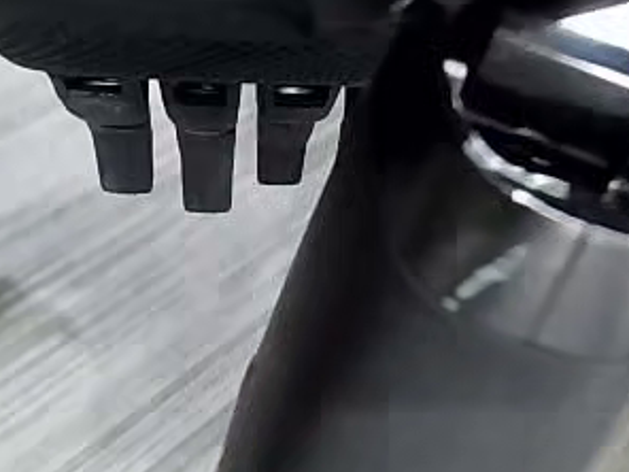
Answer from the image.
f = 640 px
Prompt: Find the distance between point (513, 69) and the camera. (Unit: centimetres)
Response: 7.1

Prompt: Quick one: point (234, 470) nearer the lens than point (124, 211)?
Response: yep

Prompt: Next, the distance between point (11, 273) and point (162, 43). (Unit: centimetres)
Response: 59.3

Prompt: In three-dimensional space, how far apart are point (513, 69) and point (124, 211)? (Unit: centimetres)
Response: 62.0

